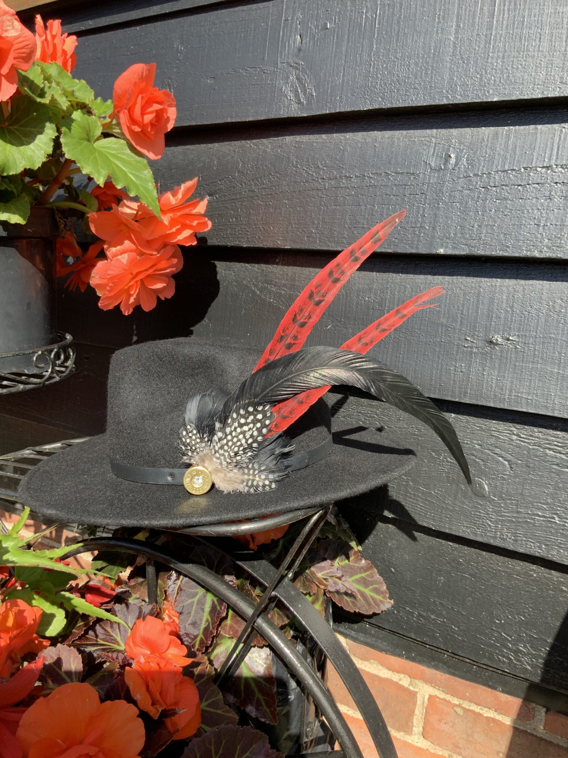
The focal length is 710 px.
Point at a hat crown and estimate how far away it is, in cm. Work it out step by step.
Position in the image: (169, 392)
Opposite edges: (108, 399), (323, 401)
Span in pixels = sqrt((323 - 108)^2 + (401 - 399)^2) = 215 px
Physical span ≈ 19.8 cm
Depth = focal length * physical span / span in pixels = 710 * 19.8 / 215 = 65.4 cm
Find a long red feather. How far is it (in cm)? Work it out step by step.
Position in the image: (356, 345)
Opposite edges: (267, 435), (439, 286)
Span in pixels = sqrt((439 - 267)^2 + (435 - 286)^2) = 228 px
Physical span ≈ 20.6 cm
Depth = focal length * physical span / span in pixels = 710 * 20.6 / 228 = 64.1 cm
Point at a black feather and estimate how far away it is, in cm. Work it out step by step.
Position in the image: (351, 373)
Opposite edges: (258, 369), (449, 421)
Span in pixels = sqrt((449 - 258)^2 + (421 - 369)^2) = 198 px
Physical span ≈ 15.7 cm
Depth = focal length * physical span / span in pixels = 710 * 15.7 / 198 = 56.3 cm
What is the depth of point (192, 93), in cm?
86.8
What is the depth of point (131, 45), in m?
0.912
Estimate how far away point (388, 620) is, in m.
0.821
